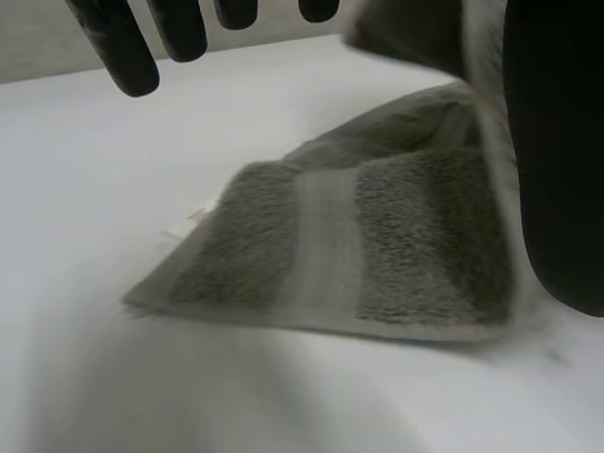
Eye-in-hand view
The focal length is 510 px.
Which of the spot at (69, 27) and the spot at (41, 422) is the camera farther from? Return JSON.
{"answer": "spot at (69, 27)"}
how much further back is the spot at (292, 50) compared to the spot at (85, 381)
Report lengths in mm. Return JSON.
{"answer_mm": 429}
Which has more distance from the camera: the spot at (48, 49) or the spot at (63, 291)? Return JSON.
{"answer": "spot at (48, 49)"}
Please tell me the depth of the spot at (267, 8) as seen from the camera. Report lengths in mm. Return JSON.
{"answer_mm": 756}
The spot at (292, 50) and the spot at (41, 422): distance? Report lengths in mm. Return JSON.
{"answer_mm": 599}
